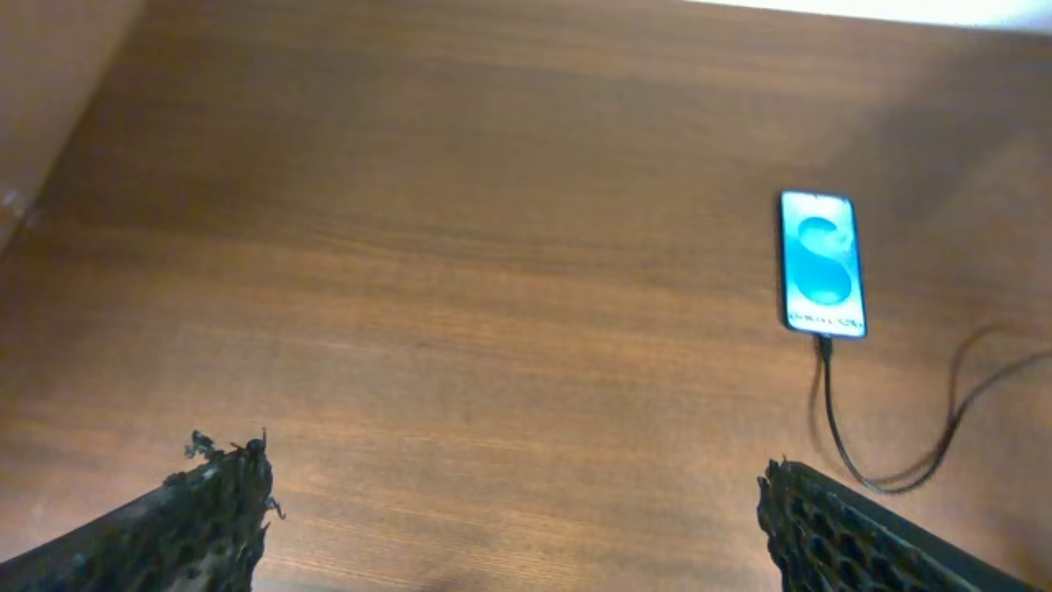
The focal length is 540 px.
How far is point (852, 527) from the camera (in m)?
0.076
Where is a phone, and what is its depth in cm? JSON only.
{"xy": [824, 301], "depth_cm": 51.8}
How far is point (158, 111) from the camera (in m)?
0.607
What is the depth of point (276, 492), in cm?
44.7
